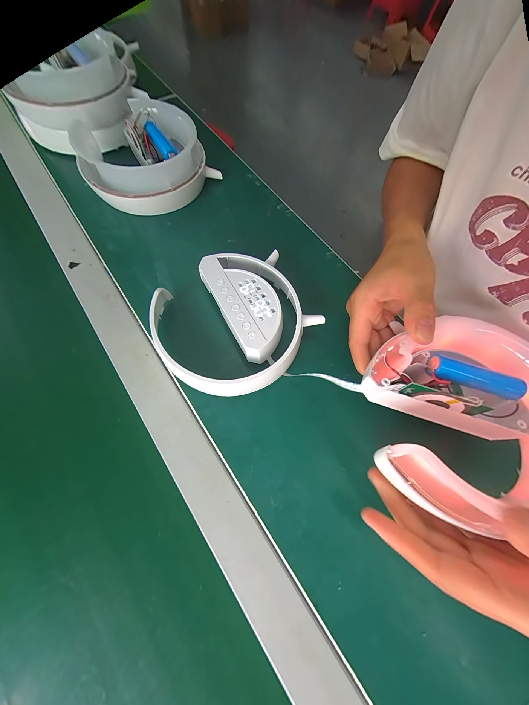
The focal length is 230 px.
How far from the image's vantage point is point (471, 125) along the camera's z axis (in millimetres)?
190

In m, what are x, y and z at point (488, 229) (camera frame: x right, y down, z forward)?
(0.195, -0.107, 0.201)

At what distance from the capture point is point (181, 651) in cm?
16.9

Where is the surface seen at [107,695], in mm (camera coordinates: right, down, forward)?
(-109, 238, 160)

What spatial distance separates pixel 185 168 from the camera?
11.85 inches

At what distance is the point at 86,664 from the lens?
16.5 centimetres

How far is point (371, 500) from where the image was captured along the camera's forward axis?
199mm

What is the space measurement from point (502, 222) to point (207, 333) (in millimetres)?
279

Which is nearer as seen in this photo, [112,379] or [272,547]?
[272,547]

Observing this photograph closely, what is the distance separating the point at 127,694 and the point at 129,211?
453mm

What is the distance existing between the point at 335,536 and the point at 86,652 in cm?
20.0

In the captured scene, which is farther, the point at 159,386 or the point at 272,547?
the point at 159,386

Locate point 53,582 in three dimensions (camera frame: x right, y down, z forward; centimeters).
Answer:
(-16.4, 17.9, 18.0)

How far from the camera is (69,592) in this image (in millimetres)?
177

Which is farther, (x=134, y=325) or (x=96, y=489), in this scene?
(x=134, y=325)

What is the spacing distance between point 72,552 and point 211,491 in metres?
0.117

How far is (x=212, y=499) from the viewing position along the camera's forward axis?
0.195 m

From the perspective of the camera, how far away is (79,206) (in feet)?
1.020

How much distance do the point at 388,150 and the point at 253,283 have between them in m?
0.282

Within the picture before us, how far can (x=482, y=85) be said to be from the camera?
0.177m

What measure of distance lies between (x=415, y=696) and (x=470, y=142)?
427mm
